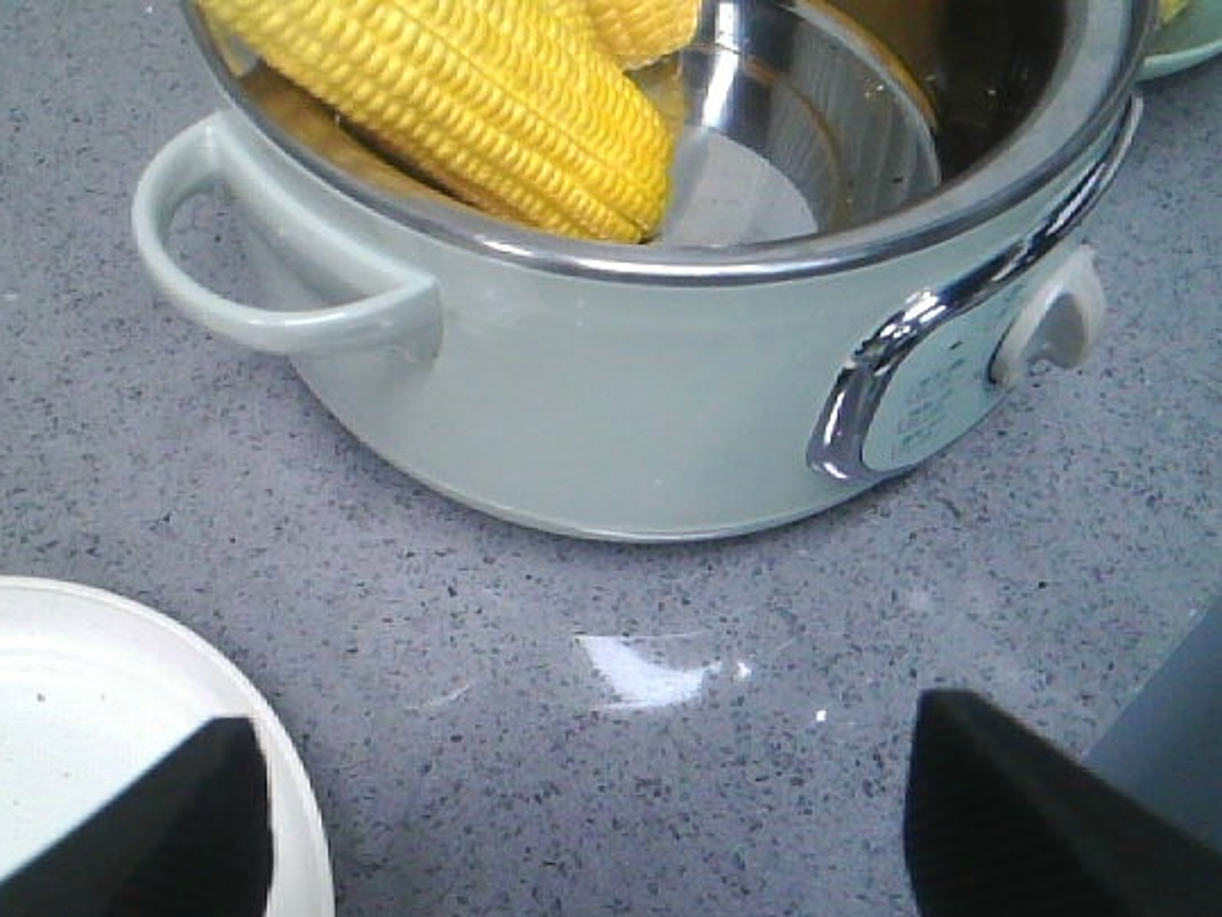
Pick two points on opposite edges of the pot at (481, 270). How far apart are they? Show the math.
Physical size ≈ 21.5 cm
Edges: (148, 270), (1091, 270)
Size in pixels = 1091 - 148 = 943 px
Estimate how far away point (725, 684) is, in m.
0.32
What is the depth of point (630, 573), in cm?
34.0
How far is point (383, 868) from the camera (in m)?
0.29
